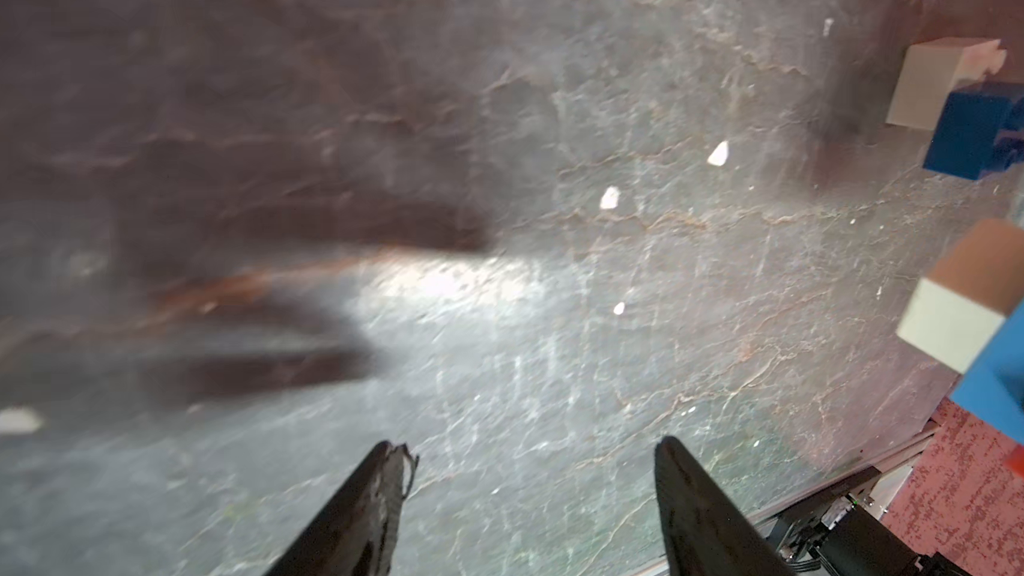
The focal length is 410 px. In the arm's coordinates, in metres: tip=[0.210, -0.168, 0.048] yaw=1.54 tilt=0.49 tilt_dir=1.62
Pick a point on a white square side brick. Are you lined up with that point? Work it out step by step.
White square side brick: pixel (948, 320)
Spot straight below the gripper: (469, 356)
Gap right in the image ≈ 0.130 m
Gap up in the image ≈ 0.011 m
Image right, in the arm's axes = (cos(yaw), sin(yaw)) = (cos(1.54), sin(1.54)) = (0.031, 1.000)
Image up, in the arm's axes = (-sin(yaw), cos(yaw)) = (-1.000, 0.031)
Move = gap right × image right + gap up × image up = 0.130 × (0.031, 1.000) + 0.011 × (-1.000, 0.031) = (-0.007, 0.130) m
New position = tip + move = (0.210, -0.168) + (-0.007, 0.130) = (0.203, -0.038) m
Length of the move = √((-0.007)² + 0.130²) = 0.130 m
Lined up (within 0.02 m)? 0.130 ≥ 0.02, so no
